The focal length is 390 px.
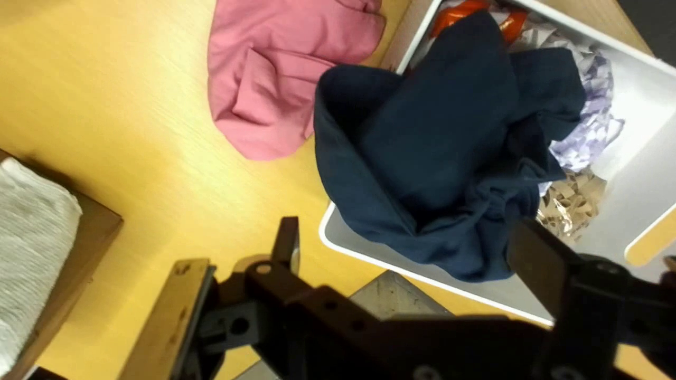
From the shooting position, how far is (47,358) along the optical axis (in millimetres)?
871

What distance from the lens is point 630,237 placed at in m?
0.496

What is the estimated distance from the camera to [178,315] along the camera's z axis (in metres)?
0.091

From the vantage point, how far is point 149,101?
0.521m

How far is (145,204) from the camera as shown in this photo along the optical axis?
2.021 feet

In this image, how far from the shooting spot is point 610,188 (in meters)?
0.537

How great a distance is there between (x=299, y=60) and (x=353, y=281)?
1.302 feet

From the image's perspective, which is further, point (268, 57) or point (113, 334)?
point (113, 334)

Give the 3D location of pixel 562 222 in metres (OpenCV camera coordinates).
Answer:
(0.285, 0.042, 0.493)

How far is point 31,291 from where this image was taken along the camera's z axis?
0.464 m

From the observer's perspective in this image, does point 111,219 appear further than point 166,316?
Yes

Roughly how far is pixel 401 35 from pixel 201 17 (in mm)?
243

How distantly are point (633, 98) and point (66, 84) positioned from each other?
0.722m

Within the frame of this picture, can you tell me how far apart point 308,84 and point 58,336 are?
31.23 inches

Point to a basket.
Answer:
[345,234]

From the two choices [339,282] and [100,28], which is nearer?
[100,28]

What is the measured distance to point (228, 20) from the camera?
1.392 ft

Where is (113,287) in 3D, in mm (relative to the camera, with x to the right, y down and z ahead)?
(-420, 183, 728)
